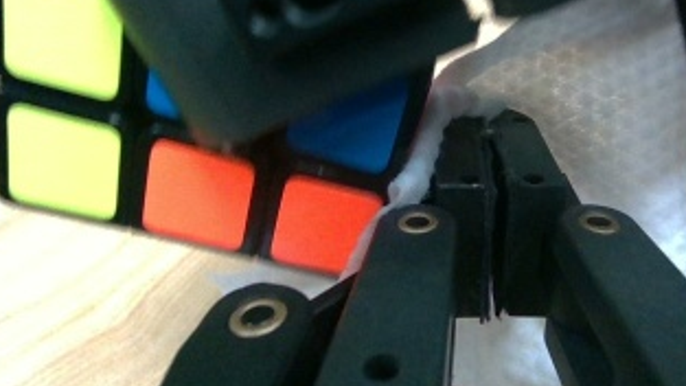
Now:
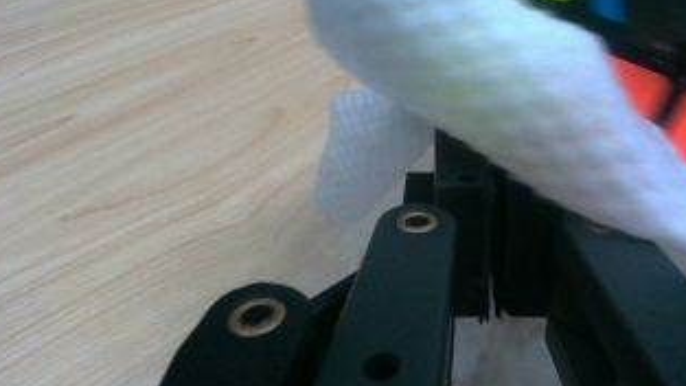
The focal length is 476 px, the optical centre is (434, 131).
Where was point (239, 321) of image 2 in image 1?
on the gripper
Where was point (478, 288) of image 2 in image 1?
on the gripper
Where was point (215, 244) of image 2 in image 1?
[91, 354]
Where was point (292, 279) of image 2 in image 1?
hidden
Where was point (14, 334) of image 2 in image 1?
out of view
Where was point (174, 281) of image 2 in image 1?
out of view
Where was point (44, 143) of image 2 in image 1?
out of view
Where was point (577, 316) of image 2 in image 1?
on the gripper
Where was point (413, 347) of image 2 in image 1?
on the gripper
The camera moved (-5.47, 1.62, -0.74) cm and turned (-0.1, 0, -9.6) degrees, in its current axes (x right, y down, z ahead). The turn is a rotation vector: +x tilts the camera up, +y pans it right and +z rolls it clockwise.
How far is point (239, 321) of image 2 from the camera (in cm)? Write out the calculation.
Match in image 1: it moves with the camera, so can't triangulate
Estimated depth ~ 5.8 cm
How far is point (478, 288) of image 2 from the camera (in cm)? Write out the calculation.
Match in image 1: it moves with the camera, so can't triangulate
Estimated depth ~ 8.2 cm
